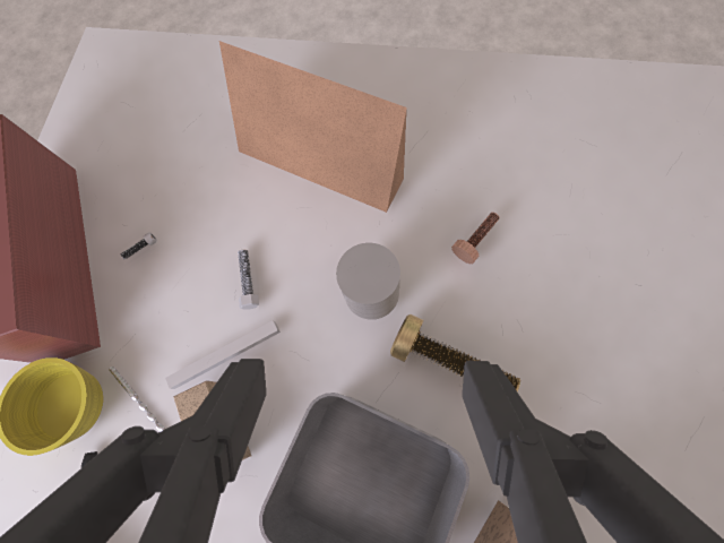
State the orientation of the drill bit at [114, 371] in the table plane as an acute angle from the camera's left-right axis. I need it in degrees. 43°.
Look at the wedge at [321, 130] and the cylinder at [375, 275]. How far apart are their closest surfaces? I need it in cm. 4.4 centimetres.
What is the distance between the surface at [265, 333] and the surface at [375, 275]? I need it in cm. 9.2 centimetres.
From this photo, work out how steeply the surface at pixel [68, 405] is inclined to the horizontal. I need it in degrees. 0°.
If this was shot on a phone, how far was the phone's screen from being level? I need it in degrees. 18°.
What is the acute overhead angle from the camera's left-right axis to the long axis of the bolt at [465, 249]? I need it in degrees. 49°.
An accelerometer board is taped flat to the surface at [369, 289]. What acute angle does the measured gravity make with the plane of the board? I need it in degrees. 90°.
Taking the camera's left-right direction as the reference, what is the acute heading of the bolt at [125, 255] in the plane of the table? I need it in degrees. 36°.
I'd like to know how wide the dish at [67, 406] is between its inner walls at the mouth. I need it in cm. 5.4 centimetres.
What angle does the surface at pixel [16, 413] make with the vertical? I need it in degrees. 13°.
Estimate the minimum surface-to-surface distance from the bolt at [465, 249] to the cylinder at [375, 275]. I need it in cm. 4.5 centimetres.
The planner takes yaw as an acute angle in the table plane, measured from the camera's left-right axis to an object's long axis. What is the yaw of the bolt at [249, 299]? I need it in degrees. 79°.
